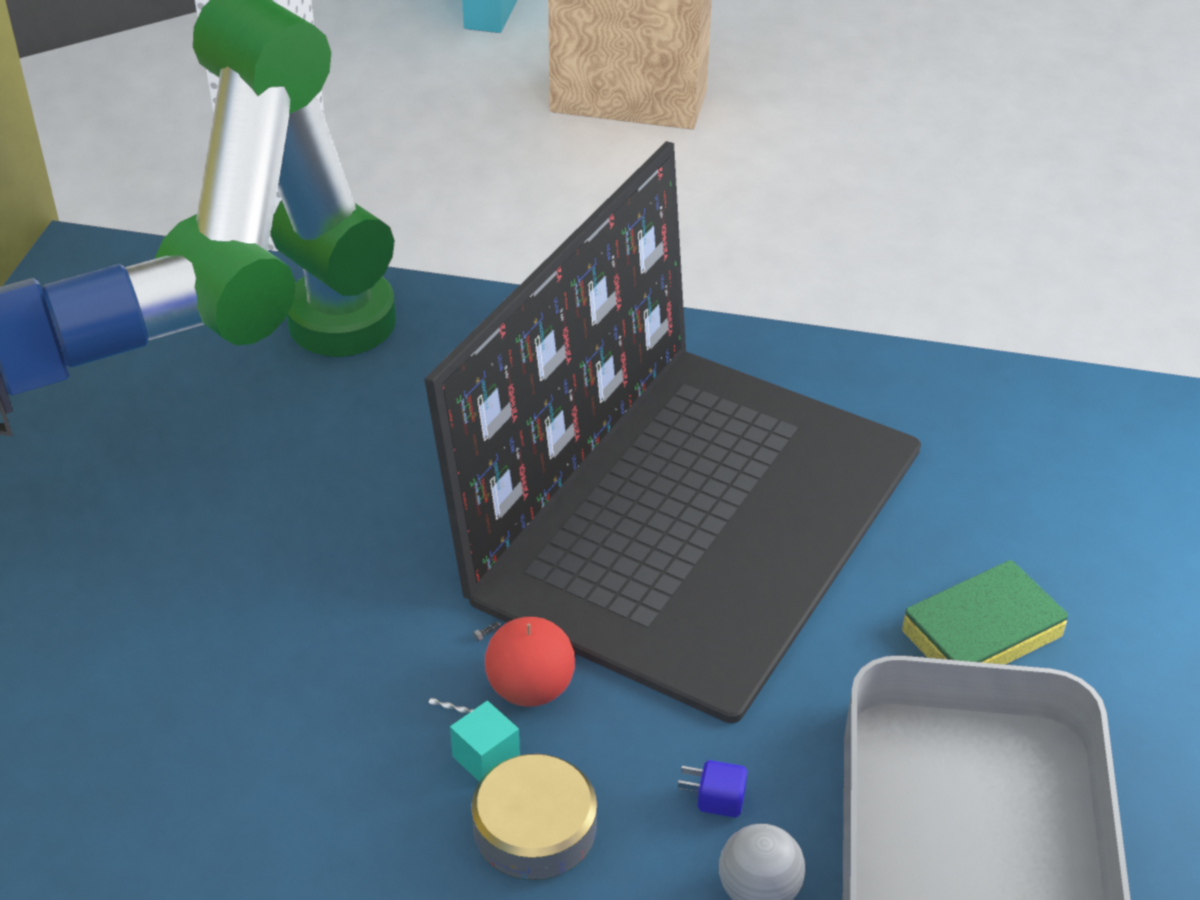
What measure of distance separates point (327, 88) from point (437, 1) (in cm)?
36.0

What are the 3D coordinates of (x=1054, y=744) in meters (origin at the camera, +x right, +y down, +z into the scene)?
(0.329, 0.213, 1.280)

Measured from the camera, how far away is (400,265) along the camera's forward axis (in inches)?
109.09

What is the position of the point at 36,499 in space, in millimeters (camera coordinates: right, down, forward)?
(-465, 41, 1461)

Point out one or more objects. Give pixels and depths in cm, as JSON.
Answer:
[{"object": "ball", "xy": [761, 864], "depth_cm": 114.5}, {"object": "laptop", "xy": [646, 468], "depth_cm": 147.5}]

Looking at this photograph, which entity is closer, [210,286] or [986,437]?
[210,286]

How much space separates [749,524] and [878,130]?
1.78 metres

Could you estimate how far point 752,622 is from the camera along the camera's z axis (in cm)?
135.2

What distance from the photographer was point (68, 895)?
118.5cm

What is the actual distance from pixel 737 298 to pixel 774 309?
0.200 ft

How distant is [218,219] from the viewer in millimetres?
1353

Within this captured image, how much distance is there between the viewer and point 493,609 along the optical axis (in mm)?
1362

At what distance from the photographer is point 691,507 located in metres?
1.44

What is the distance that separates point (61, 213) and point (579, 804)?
6.479ft

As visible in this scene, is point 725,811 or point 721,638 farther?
point 721,638

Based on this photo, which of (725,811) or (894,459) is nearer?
(725,811)

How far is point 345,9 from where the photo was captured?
3.36m

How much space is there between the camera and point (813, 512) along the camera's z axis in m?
1.44
